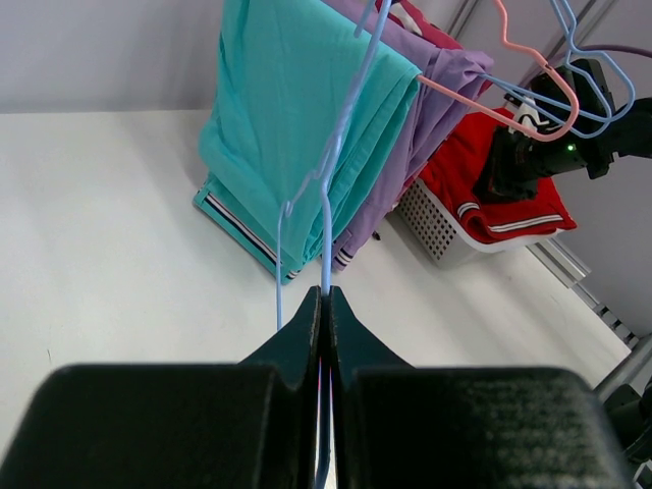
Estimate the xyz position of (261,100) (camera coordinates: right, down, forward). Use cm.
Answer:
(-7.6, -16.5, 44.4)

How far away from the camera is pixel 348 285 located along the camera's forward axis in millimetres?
557

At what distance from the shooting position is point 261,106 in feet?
1.46

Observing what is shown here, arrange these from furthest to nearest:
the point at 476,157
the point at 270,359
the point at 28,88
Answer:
the point at 476,157
the point at 28,88
the point at 270,359

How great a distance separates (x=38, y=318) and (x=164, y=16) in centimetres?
45.0

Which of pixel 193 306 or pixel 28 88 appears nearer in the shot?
pixel 193 306

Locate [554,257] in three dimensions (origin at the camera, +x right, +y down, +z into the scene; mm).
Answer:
(422, 18, 741)

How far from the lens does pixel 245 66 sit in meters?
0.46

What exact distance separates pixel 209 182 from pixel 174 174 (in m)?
0.08

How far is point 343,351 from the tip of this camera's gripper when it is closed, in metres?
0.06

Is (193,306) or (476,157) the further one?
(476,157)

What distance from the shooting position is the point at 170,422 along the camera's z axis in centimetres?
3.2

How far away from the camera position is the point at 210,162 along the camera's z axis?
1.696 feet

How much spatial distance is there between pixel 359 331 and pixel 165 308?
0.39 m

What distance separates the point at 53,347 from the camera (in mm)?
378

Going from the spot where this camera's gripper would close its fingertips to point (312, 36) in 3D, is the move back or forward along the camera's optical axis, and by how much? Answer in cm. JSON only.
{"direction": "forward", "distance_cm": 22.9}

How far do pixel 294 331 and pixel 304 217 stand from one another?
0.34m

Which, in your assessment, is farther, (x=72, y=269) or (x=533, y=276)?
(x=533, y=276)

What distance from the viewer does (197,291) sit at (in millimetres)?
469

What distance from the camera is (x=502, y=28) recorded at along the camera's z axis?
32.21 inches

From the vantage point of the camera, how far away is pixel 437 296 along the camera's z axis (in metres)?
0.60

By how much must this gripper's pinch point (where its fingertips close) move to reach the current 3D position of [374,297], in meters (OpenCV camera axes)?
(0.065, 0.052, 0.408)

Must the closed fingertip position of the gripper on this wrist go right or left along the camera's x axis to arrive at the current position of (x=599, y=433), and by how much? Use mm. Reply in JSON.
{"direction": "right", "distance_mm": 23}

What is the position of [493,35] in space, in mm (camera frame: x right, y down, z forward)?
(354, -459, 851)

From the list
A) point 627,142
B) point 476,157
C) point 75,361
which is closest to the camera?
point 75,361

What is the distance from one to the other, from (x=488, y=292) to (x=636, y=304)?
33.8 cm

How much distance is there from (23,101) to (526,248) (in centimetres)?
86.9
